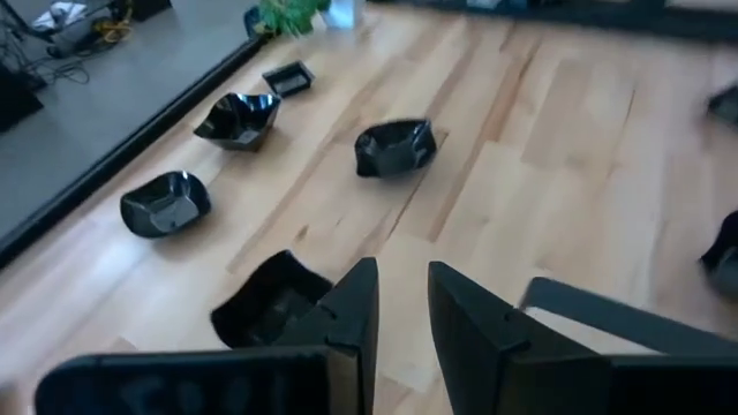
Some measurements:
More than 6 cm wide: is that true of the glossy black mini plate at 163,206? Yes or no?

Yes

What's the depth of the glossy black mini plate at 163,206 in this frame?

39.8 cm

